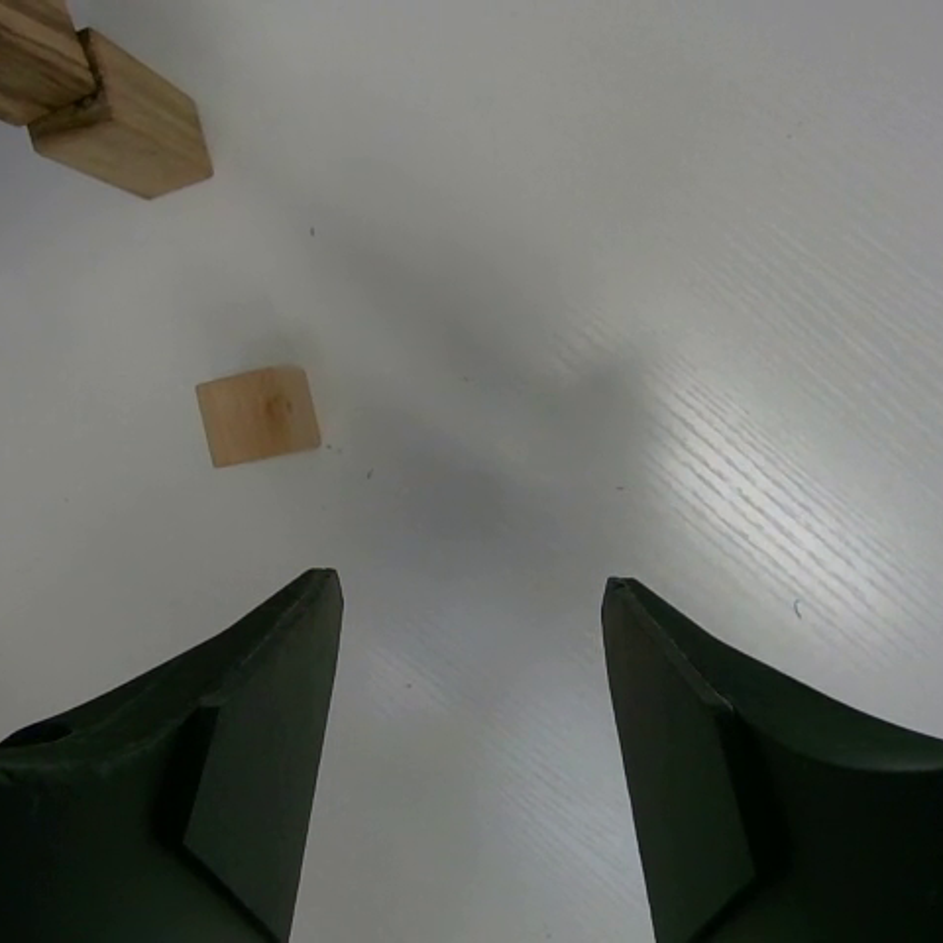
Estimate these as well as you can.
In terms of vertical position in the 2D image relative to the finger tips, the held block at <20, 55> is further up.
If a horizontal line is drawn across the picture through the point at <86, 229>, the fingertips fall below it.
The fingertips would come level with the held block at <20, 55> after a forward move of 13.6 cm.
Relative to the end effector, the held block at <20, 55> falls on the left.
